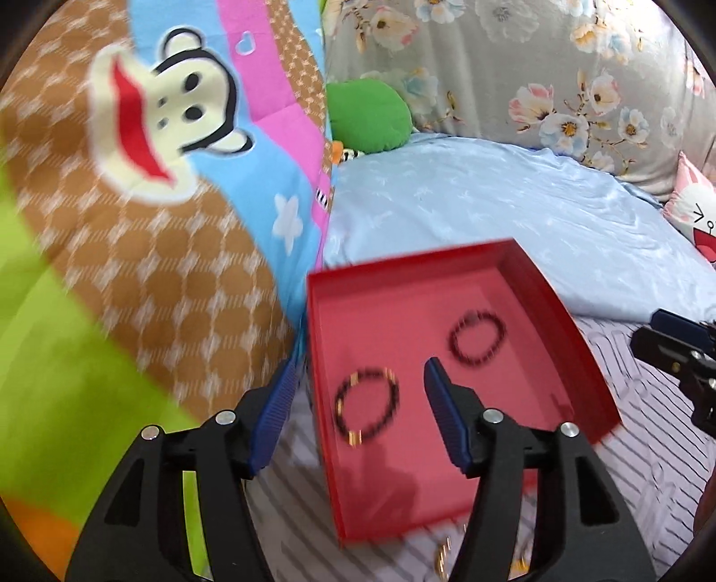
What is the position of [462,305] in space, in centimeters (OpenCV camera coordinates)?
(11.4, 1.6, 28.6)

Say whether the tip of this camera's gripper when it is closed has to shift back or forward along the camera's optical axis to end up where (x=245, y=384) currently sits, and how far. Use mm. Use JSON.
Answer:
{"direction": "forward", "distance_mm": 62}

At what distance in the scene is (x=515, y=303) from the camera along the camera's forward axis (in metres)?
0.28

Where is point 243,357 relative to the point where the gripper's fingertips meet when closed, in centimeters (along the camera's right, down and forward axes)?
(-8.8, 1.6, 6.7)

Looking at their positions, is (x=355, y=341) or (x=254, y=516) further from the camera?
(x=355, y=341)

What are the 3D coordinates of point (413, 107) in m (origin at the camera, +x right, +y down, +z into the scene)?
(0.202, -0.660, 0.817)

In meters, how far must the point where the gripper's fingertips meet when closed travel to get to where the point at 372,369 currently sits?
0.12

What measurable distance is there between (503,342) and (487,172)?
53.7 centimetres

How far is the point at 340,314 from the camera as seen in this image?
0.957 feet

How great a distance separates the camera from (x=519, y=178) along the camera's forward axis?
1.922 ft

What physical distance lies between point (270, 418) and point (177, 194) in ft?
0.59

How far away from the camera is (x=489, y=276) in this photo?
1.014ft

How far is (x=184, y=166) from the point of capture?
0.18 metres

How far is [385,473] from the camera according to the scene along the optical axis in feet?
0.60

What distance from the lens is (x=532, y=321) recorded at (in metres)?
0.26

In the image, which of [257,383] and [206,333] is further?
[257,383]

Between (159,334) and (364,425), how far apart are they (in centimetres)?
17.4

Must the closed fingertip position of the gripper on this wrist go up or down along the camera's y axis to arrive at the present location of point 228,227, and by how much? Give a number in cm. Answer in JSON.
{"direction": "up", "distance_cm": 8.7}

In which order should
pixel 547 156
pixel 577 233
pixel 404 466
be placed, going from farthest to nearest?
pixel 547 156 > pixel 577 233 > pixel 404 466

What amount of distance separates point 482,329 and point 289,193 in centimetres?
25.1

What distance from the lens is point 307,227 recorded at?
0.33 m

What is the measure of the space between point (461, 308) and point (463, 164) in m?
0.55

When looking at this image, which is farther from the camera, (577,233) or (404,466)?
(577,233)

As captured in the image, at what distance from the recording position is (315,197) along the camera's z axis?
371 millimetres

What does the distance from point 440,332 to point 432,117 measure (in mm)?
893

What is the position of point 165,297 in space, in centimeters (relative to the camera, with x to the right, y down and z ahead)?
(-13.0, 0.4, 15.4)

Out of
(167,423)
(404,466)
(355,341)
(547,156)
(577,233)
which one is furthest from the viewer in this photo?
(547,156)
